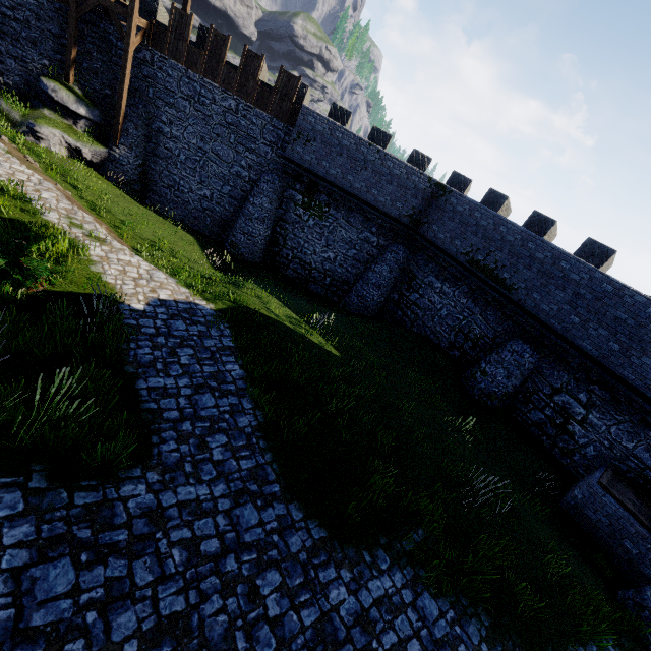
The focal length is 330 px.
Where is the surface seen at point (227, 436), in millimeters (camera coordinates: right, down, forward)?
(-2160, 2451, 7164)

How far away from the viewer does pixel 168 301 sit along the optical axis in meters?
9.95

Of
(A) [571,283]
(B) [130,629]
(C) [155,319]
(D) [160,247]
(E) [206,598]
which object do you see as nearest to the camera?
(B) [130,629]

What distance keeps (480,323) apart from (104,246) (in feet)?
51.7

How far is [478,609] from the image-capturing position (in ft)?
22.0

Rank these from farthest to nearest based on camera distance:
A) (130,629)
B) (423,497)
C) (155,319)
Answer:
1. (155,319)
2. (423,497)
3. (130,629)

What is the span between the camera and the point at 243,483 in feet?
21.3

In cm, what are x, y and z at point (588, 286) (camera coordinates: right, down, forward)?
(988, -147, 1223)

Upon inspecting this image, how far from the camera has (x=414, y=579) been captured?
6566 millimetres

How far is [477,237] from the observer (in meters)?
15.4

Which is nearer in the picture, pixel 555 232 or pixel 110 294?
pixel 110 294

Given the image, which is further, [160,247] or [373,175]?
[373,175]

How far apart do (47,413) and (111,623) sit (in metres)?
3.16

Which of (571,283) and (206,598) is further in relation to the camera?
(571,283)

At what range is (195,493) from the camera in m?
5.90

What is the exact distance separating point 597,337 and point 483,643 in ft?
35.1

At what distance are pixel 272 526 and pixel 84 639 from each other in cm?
293

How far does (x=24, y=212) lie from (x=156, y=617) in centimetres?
1183

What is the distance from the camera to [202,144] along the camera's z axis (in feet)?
61.1

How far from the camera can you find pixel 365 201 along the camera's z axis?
17.9m

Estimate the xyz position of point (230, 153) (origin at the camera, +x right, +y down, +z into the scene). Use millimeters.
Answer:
(-5415, -9816, 18531)

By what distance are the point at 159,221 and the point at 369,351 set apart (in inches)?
542

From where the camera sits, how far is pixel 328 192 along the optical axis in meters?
18.5
